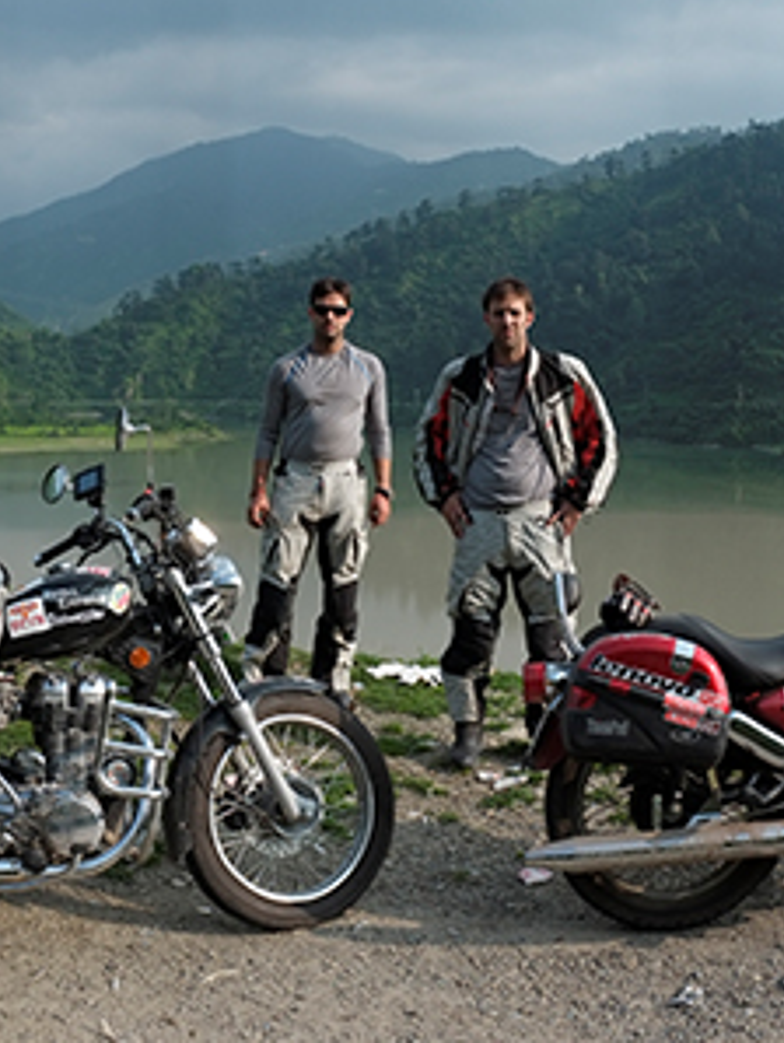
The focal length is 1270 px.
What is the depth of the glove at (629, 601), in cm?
362.3
